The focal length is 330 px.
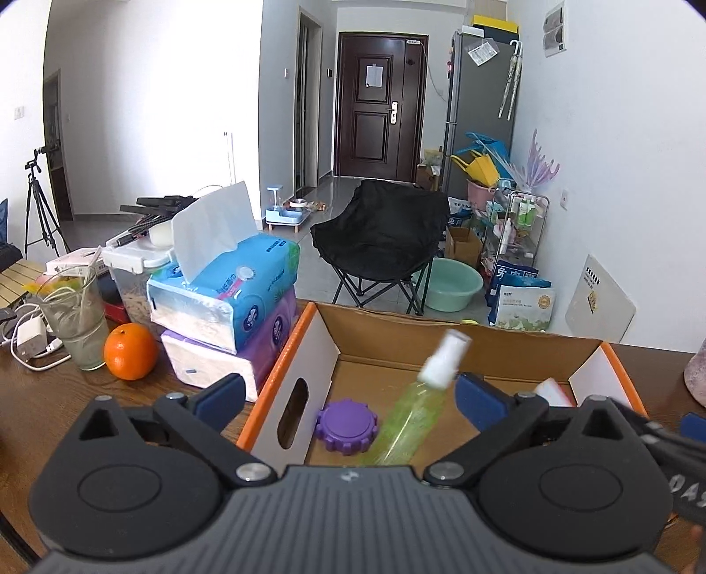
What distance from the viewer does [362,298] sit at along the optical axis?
5.785 ft

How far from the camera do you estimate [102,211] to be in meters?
2.869

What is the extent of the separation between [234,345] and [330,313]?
0.106 meters

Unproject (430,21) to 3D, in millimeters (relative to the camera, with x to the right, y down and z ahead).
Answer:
(1007, -3480, 3050)

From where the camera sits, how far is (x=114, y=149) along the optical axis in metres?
2.456

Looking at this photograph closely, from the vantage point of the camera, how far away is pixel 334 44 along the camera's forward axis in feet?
11.251

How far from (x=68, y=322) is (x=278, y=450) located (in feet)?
0.929

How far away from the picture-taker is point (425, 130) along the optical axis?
3.906 meters

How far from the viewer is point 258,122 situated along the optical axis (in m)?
2.210

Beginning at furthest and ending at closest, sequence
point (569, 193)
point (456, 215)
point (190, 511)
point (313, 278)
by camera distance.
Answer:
point (456, 215) → point (313, 278) → point (569, 193) → point (190, 511)

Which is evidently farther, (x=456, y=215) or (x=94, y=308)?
(x=456, y=215)

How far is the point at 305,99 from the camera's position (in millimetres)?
3156

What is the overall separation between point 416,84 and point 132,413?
4578 millimetres

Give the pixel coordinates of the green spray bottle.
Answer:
[408,420]

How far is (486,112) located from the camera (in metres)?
2.244

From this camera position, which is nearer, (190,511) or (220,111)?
(190,511)

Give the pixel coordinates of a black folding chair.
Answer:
[380,236]

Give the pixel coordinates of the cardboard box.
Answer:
(468, 338)

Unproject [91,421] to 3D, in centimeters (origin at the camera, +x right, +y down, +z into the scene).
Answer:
(-7.3, 3.6, 6.6)

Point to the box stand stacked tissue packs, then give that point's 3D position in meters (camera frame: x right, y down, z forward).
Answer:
(225, 309), at (-0.098, 0.012, 0.244)

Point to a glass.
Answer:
(80, 325)

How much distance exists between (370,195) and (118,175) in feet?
9.155
